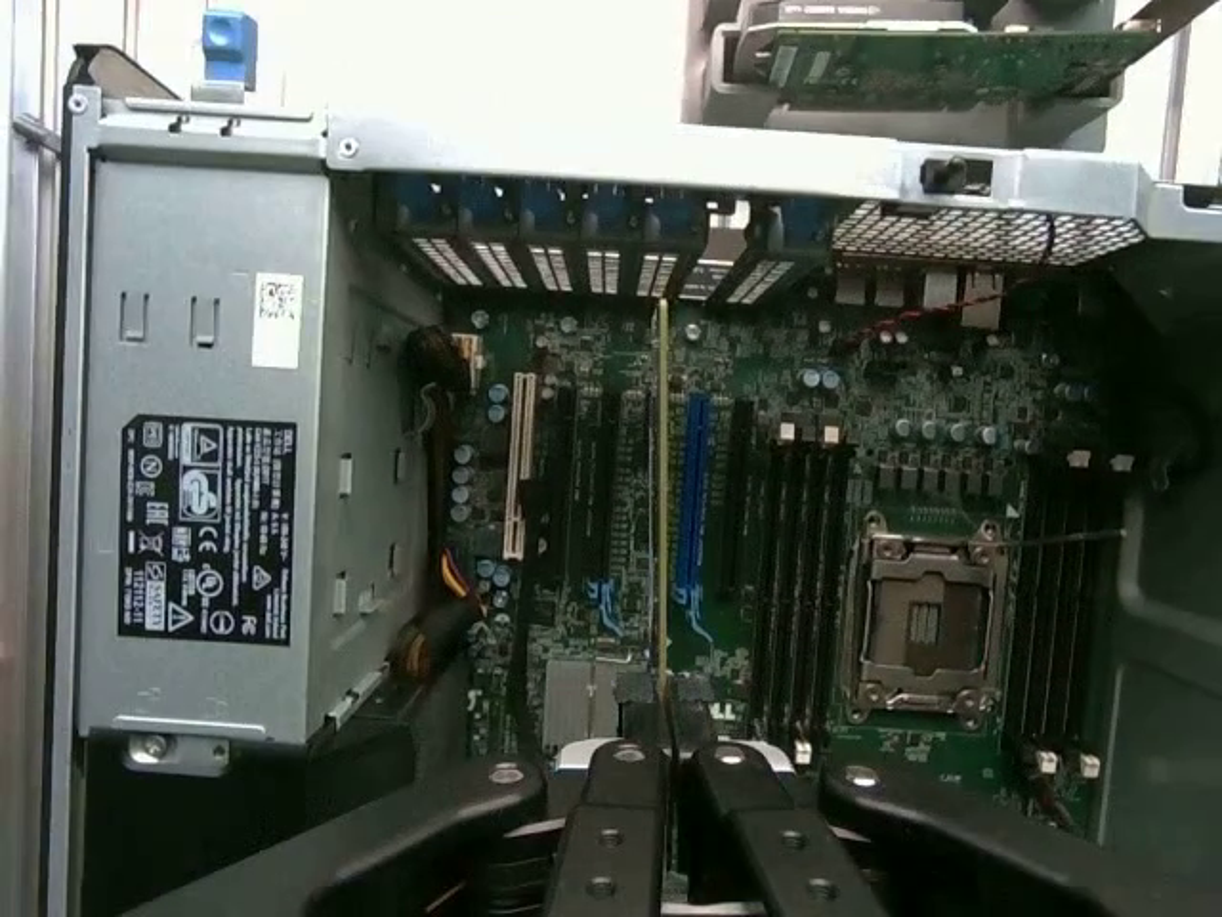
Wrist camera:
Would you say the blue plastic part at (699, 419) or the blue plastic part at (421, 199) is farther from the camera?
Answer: The blue plastic part at (699, 419).
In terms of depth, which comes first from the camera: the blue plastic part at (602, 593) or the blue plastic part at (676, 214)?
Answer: The blue plastic part at (676, 214).
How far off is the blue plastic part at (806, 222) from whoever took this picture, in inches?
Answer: 9.4 inches.
